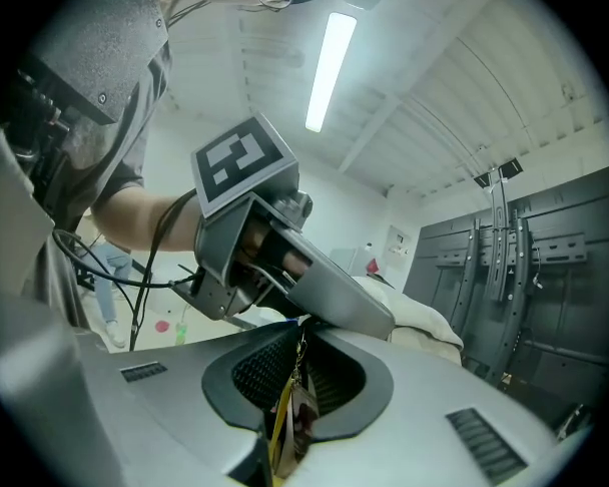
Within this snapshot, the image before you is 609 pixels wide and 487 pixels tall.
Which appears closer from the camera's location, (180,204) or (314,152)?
(180,204)

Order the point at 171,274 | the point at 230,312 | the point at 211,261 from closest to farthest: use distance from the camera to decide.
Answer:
the point at 211,261
the point at 230,312
the point at 171,274

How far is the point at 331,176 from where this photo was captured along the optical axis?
235.2cm

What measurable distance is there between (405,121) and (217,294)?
228.5cm

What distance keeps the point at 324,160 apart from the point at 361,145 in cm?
77.5

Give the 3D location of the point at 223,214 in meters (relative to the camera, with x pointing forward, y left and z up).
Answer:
(0.099, 0.057, 0.020)

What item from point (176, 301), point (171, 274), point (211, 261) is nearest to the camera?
point (211, 261)

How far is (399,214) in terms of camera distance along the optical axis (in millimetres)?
2321

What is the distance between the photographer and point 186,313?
1420 millimetres

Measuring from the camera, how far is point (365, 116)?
1478mm

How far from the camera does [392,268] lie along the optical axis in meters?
2.197

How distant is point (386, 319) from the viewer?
106mm

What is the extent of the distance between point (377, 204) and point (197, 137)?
3.429m

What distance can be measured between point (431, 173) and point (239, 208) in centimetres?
280.8

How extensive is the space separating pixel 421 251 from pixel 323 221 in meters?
1.484

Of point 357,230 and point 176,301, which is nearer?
point 176,301

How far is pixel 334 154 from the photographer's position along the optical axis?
232.5cm

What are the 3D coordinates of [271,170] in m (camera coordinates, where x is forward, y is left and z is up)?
(0.096, 0.022, 0.050)

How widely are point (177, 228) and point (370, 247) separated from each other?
1.943 metres

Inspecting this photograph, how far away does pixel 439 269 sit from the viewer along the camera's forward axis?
67.4cm

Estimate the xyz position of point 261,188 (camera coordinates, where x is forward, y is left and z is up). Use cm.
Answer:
(10.1, 3.0, 3.9)

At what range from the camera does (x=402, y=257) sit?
2239mm

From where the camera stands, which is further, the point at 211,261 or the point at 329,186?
the point at 329,186
